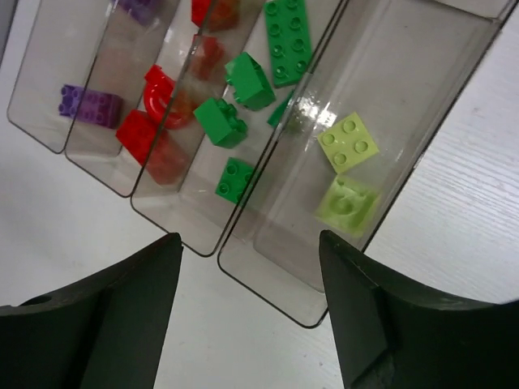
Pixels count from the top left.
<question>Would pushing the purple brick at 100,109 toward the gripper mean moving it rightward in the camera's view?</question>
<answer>yes</answer>
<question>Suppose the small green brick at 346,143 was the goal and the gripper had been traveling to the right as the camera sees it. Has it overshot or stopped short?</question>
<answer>stopped short</answer>
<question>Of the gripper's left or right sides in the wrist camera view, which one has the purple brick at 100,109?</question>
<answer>left</answer>
